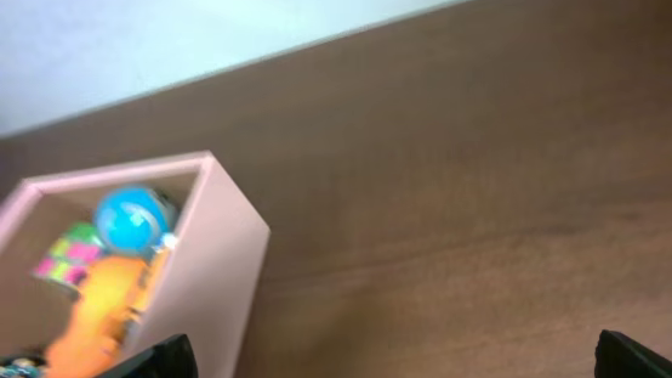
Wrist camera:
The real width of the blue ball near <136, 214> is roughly 5.2 cm.
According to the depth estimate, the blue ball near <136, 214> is 30.0 cm from the camera.
